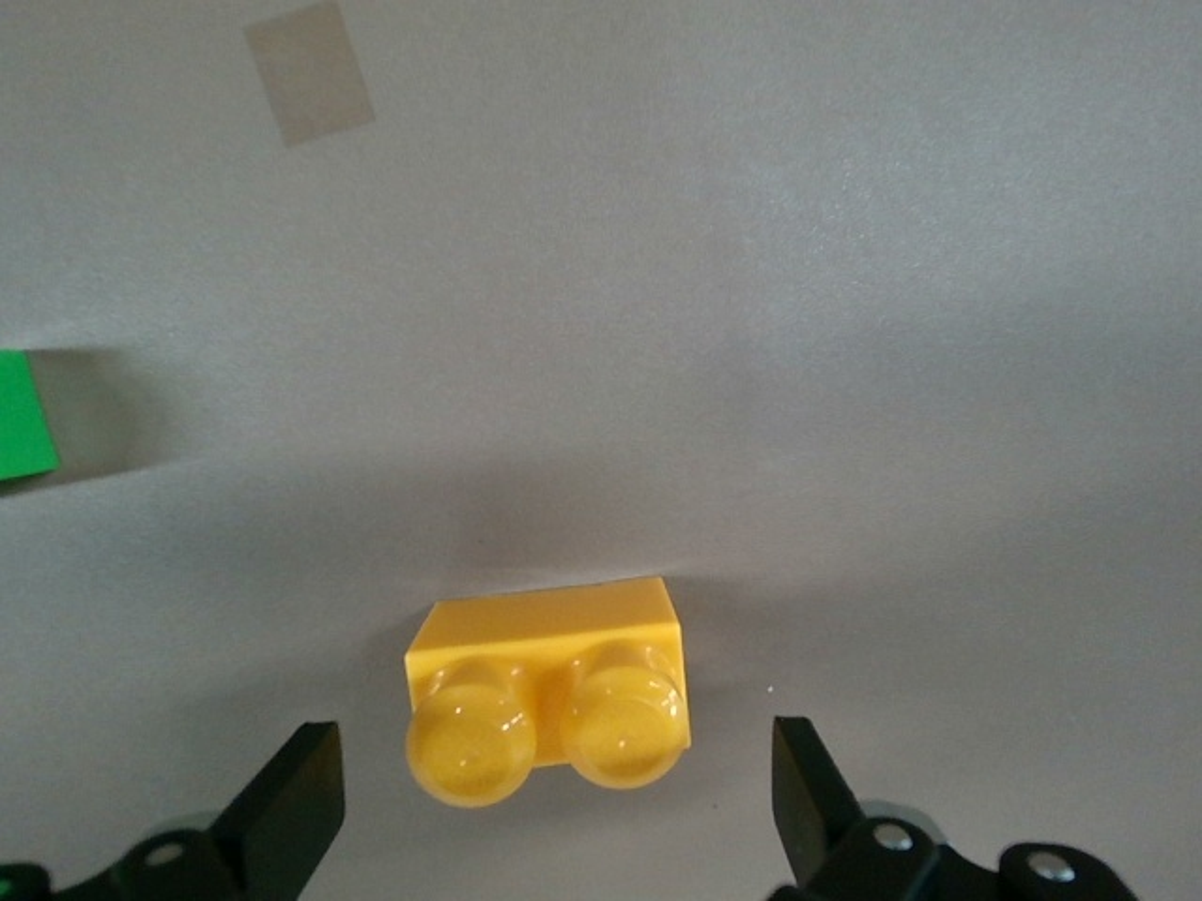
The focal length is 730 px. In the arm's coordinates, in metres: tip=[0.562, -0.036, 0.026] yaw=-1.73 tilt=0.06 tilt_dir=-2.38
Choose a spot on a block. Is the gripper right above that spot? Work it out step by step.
Block: at (528, 680)
Spot straight below the gripper: (561, 733)
Offset right in the picture ≈ -0.007 m
Offset up in the picture ≈ 0.012 m
Picture right, in the arm's axes = (cos(yaw), sin(yaw)) = (cos(-1.73), sin(-1.73)) = (-0.159, -0.987)
Picture up, in the arm's axes = (-sin(yaw), cos(yaw)) = (0.987, -0.159)
Move = offset right × picture right + offset up × picture up = -0.007 × (-0.159, -0.987) + 0.012 × (0.987, -0.159) = (0.013, 0.005) m
Target = tip + move = (0.562, -0.036) + (0.013, 0.005) = (0.575, -0.031) m
Length of the move = √(0.013² + 0.005²) = 0.014 m
Lined up (within 0.02 m)? 0.014 < 0.02, so yes
